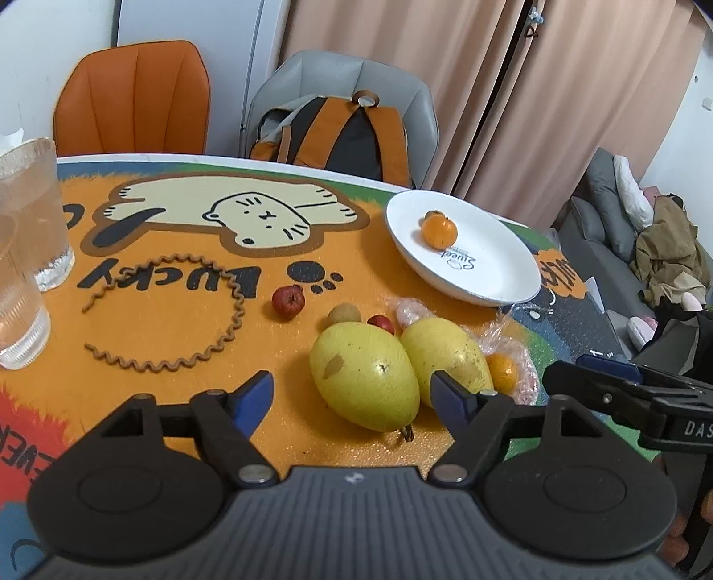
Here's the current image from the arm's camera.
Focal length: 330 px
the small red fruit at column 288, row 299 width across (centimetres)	2.7
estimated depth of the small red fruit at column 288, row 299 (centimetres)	26.0
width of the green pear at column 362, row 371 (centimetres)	5.9
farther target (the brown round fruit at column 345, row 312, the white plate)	white plate
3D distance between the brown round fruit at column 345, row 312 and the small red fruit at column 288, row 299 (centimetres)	4.7
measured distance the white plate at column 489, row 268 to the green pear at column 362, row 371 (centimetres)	27.8
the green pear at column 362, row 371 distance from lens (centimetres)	19.1
